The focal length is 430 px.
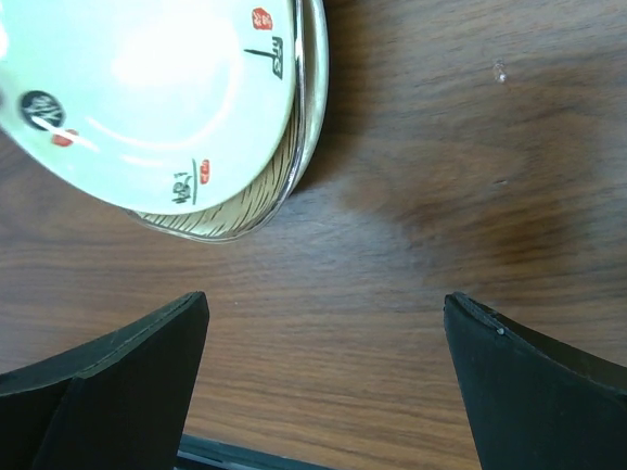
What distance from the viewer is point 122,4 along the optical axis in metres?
0.181

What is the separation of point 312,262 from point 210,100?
85 mm

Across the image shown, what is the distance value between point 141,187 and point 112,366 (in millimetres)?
125

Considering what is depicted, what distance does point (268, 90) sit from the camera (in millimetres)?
153

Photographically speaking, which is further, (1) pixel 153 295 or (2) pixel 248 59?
(1) pixel 153 295

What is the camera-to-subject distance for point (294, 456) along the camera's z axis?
0.869ft

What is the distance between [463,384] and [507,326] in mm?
31

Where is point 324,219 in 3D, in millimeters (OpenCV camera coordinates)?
(5, -7, 194)

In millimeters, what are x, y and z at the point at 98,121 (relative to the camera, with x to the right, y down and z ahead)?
(-98, -52, 198)

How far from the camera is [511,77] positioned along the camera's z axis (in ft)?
0.464

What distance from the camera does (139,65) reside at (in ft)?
0.615

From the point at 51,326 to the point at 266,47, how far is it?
0.995ft

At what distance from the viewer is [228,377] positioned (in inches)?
10.42

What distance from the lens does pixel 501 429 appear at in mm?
97

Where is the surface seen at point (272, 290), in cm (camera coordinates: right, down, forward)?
(-2.1, 2.9, 22.3)

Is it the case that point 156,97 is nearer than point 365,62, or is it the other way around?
point 365,62

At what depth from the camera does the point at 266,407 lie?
0.850 feet

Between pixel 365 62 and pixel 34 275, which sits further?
pixel 34 275

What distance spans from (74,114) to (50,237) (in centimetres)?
13.3

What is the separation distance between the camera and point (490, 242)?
0.537 feet

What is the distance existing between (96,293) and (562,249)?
28.2 cm

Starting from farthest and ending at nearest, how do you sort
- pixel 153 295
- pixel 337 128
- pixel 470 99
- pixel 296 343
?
pixel 153 295 → pixel 296 343 → pixel 337 128 → pixel 470 99

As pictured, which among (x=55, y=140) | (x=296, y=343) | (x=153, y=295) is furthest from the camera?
(x=153, y=295)
